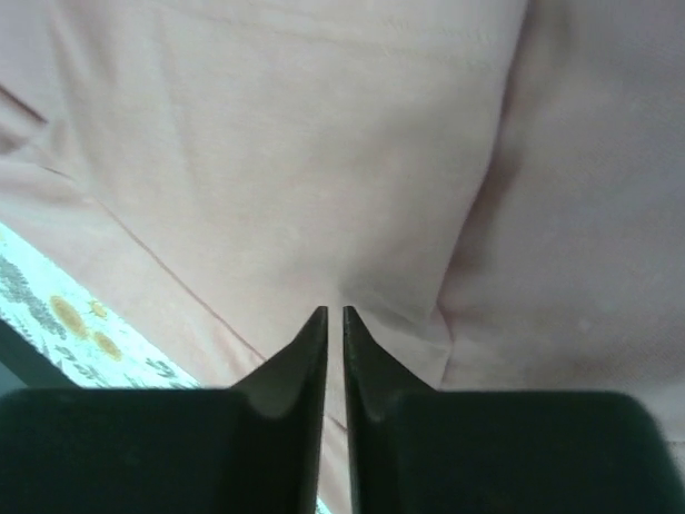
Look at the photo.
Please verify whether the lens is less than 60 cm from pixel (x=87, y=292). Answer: Yes.
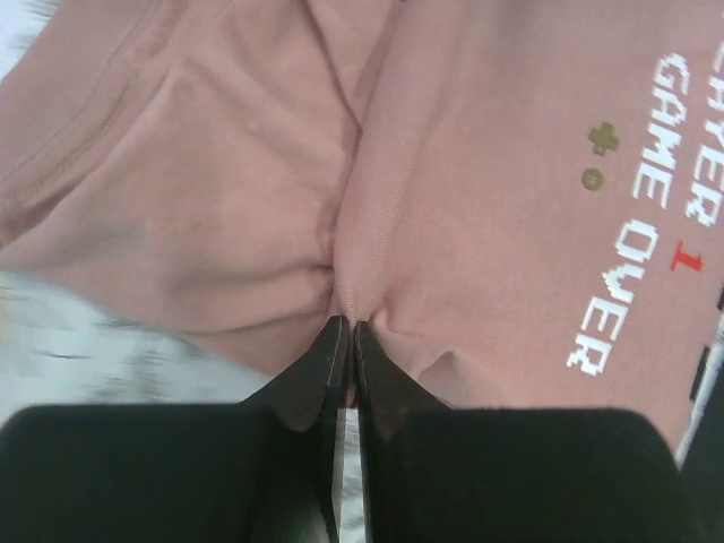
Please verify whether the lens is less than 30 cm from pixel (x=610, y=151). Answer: Yes.
